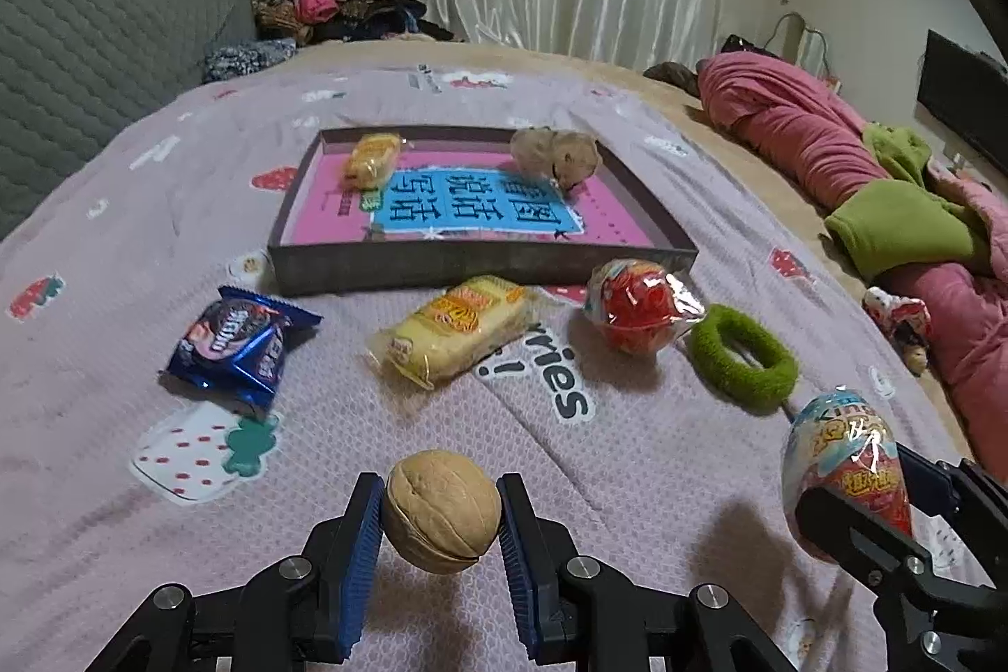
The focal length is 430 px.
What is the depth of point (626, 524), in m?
0.160
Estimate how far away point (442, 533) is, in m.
0.099
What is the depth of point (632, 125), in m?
0.560
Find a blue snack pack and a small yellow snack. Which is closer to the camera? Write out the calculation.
Blue snack pack: at (231, 351), depth ≈ 19.0 cm
Small yellow snack: at (483, 313), depth ≈ 21.7 cm
Comparison: 19.0 < 21.7
Closer to the camera: blue snack pack
